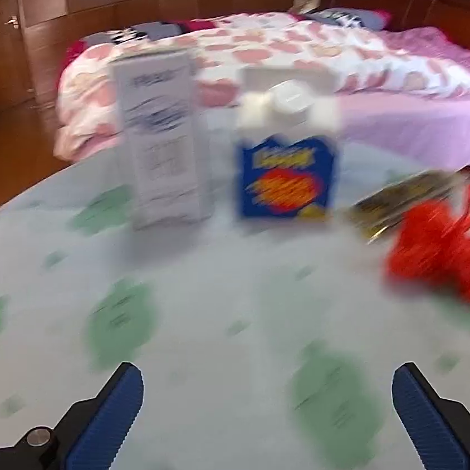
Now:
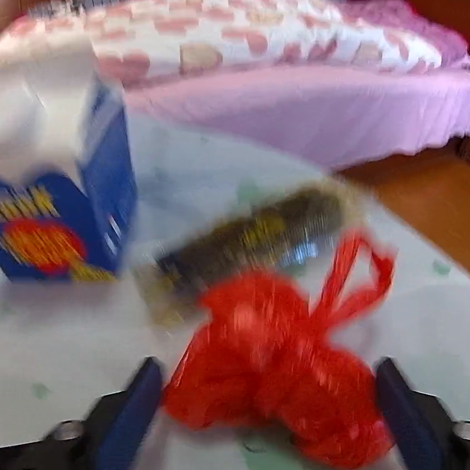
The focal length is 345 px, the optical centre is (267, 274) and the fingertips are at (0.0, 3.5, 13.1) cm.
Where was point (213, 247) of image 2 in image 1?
[396, 194]
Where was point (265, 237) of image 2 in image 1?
[418, 193]
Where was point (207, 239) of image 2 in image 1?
[385, 193]
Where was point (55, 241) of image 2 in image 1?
[302, 185]
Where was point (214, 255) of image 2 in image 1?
[399, 199]
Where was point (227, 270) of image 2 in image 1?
[406, 207]
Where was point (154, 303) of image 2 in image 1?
[366, 225]
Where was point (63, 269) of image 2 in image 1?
[296, 207]
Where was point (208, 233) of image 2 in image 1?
[384, 190]
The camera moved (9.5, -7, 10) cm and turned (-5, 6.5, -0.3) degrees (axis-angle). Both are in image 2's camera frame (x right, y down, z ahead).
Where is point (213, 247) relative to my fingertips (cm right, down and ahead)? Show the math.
Match in image 1: (396, 194)
Lens distortion: too large to triangulate
Depth by eye ≈ 16.3 cm
Right of the camera = (x − centre x) × depth ÷ focal length = (213 − 267) × 16.3 ÷ 345 = -2.6 cm
Down from the camera = (y − centre y) × depth ÷ focal length = (247 − 274) × 16.3 ÷ 345 = -1.3 cm
From the fingertips = (right, down, depth) − fingertips = (-2.6, -1.3, 16.3) − (0.0, 3.5, 13.1) = (-2.6, -4.8, 3.2) cm
Is that point where the fingertips would close? no
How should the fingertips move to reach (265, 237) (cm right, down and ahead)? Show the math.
Match in image 1: (418, 193)
Lens distortion: too large to triangulate
Depth by eye ≈ 16.6 cm
Right of the camera = (x − centre x) × depth ÷ focal length = (265 − 267) × 16.6 ÷ 345 = -0.1 cm
Down from the camera = (y − centre y) × depth ÷ focal length = (237 − 274) × 16.6 ÷ 345 = -1.8 cm
From the fingertips = (right, down, depth) − fingertips = (-0.1, -1.8, 16.6) − (0.0, 3.5, 13.1) = (-0.1, -5.3, 3.5) cm
Is that point where the fingertips would close? no
